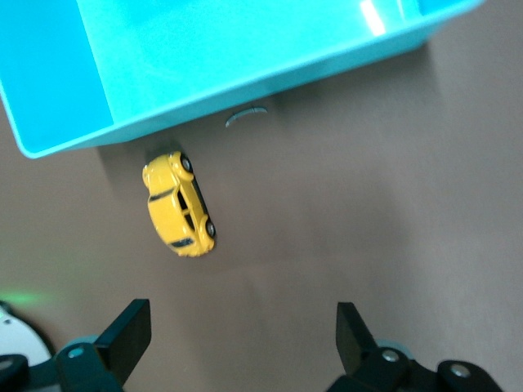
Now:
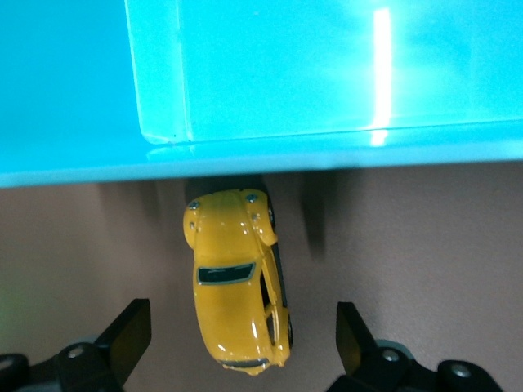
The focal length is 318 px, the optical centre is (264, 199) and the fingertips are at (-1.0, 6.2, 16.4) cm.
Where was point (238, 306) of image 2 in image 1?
[166, 209]
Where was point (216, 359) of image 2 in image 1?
[166, 242]
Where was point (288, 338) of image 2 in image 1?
[207, 230]
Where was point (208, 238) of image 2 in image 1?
[152, 180]
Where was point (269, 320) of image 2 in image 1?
[187, 216]
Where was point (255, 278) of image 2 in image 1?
[173, 194]
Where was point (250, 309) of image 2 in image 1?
[172, 210]
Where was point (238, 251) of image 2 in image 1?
[166, 184]
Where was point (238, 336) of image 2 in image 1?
[170, 225]
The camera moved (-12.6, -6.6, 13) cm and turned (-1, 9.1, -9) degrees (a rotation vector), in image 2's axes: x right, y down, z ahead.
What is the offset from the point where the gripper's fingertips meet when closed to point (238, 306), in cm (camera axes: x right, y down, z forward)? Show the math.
Same point in image 1: (166, 209)
Lens distortion: small
Corrected for the turn = (166, 209) rotated by (1, -9.1, 9) degrees = (108, 183)
Shift in x = 108 - 238 = -130 px
Pixels from centre = 108 - 264 = -156 px
Depth = (focal length × move right - pixels from centre × move ahead) / shift = (318 × (-12.6) - (-156) × 13) / (-130) = (-4006.8 - (-2028)) / (-130) = -1978.8 / (-130) = 15.2 cm
Right of the camera = (x - centre x) × depth / focal length = (238 - 264) × 15.2 / 318 = -1.2 cm
Down from the camera = (y - centre y) × depth / focal length = (306 - 199) × 15.2 / 318 = 5.1 cm
From the fingertips = (right, down, depth) - fingertips = (-1.2, 5.1, 15.2) - (-1.0, 6.2, 16.4) = (-0.2, -1.1, -1.2) cm
Between the fingers? maybe
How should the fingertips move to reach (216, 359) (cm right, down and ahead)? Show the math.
Same point in image 1: (166, 242)
Lens distortion: small
Corrected for the turn = (166, 242) rotated by (1, -9.1, 9) degrees = (102, 218)
Shift in y = 218 - 359 = -141 px
Pixels from centre = 218 - 199 = 19 px
Depth = (focal length × move down - pixels from centre × move ahead) / shift = (318 × (-6.6) - 19 × 13) / (-141) = (-2098.8 - 247) / (-141) = -2345.8 / (-141) = 16.6 cm
Right of the camera = (x - centre x) × depth / focal length = (216 - 264) × 16.6 / 318 = -2.5 cm
Down from the camera = (y - centre y) × depth / focal length = (359 - 199) × 16.6 / 318 = 8.4 cm
From the fingertips = (right, down, depth) - fingertips = (-2.5, 8.4, 16.6) - (-1.0, 6.2, 16.4) = (-1.5, 2.2, 0.2) cm
Between the fingers? no
